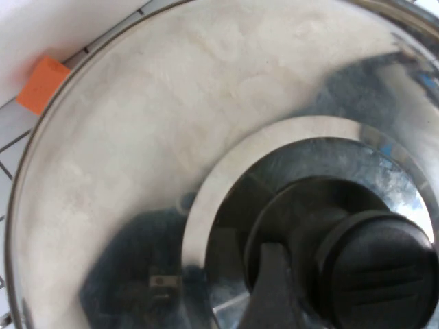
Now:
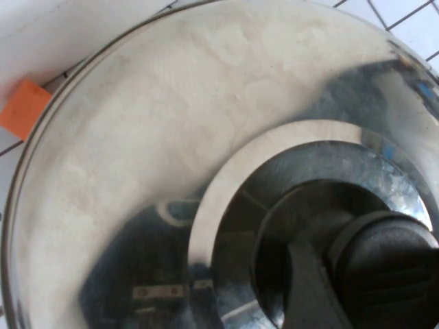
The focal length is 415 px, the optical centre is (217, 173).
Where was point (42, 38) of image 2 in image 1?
[59, 10]
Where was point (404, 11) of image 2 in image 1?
out of view
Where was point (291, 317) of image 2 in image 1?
on the gripper
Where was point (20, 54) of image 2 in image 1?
[37, 29]
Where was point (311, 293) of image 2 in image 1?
on the gripper
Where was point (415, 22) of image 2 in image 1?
out of view
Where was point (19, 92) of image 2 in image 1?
[39, 70]
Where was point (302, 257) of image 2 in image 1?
on the gripper
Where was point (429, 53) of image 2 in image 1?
out of view
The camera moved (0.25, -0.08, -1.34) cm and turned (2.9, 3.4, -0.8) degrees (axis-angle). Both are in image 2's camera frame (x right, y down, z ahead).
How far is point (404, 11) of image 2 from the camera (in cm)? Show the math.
Match in image 1: out of view, so can't triangulate
Depth: about 32.5 cm
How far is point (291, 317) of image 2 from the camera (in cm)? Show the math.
Match in image 1: it moves with the camera, so can't triangulate
Depth: about 7.7 cm
